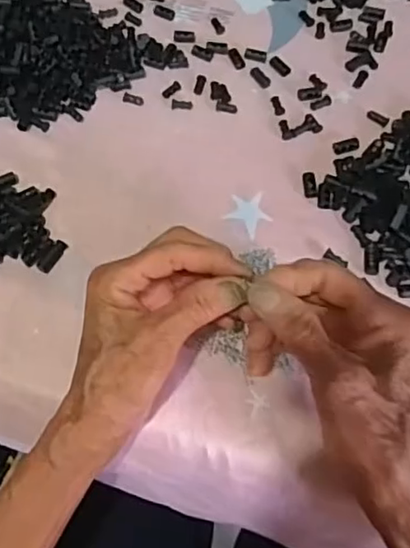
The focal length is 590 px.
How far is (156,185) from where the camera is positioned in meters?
0.436

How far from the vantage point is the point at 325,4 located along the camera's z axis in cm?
53.1

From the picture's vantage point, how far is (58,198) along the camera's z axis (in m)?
0.422

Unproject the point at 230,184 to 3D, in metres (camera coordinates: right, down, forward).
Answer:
(0.018, -0.068, 0.445)

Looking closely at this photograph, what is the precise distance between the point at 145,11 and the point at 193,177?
0.180 metres

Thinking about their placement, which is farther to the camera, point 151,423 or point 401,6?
point 401,6

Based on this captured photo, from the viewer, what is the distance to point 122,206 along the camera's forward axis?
42.6cm

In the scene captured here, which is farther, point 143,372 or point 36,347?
point 36,347

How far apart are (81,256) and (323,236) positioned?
0.562 feet

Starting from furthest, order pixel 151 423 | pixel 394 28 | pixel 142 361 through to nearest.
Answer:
pixel 394 28 → pixel 151 423 → pixel 142 361

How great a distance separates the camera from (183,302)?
32.1cm

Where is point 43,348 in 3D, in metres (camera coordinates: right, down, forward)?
(-0.104, 0.048, 0.378)

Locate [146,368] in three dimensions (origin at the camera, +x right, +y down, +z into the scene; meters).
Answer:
(-0.032, 0.048, 0.314)

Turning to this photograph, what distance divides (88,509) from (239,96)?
0.343 m

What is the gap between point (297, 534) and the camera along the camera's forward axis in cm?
41.3

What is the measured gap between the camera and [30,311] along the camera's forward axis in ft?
1.268

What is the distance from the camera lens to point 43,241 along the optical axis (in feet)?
1.319

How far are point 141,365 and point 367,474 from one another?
115 mm

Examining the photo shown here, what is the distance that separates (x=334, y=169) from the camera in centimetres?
45.8

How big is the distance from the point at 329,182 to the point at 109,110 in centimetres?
17.8

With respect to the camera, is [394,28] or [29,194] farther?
[394,28]

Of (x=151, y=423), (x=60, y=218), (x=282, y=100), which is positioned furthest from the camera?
(x=282, y=100)

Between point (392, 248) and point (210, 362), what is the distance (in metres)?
0.150
